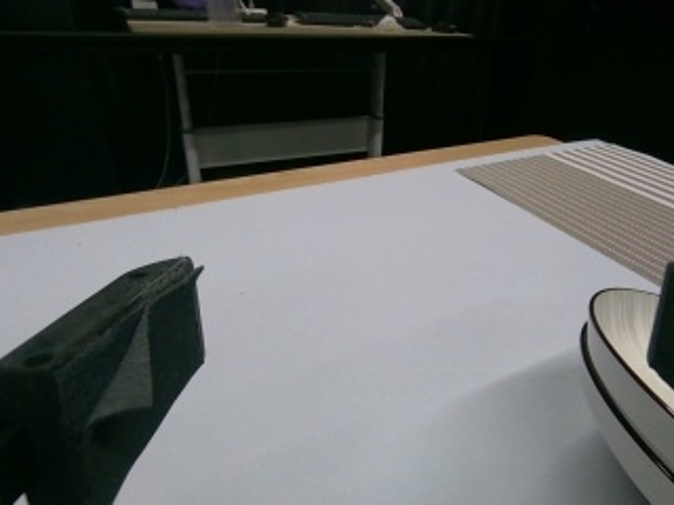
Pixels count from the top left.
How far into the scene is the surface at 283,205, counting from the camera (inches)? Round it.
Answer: About 17 in.
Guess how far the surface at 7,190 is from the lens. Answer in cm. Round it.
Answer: Maybe 155 cm.
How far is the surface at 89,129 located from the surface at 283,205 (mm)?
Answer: 1289 mm or so.
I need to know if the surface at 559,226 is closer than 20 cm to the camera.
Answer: Nope
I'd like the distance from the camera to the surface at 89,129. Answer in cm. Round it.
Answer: The surface at 89,129 sits about 147 cm away.
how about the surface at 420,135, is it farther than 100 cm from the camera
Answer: Yep
